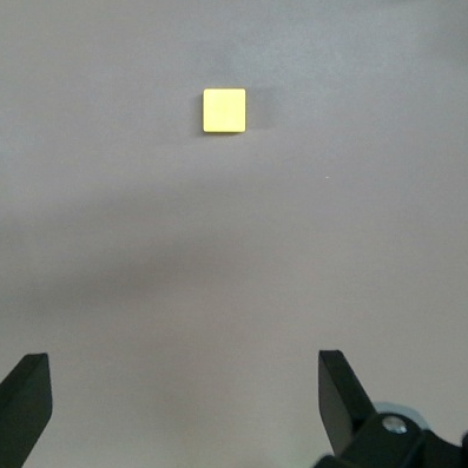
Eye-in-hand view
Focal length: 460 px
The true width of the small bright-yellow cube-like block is 0.049 m.
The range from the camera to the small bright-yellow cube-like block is 0.548 m.
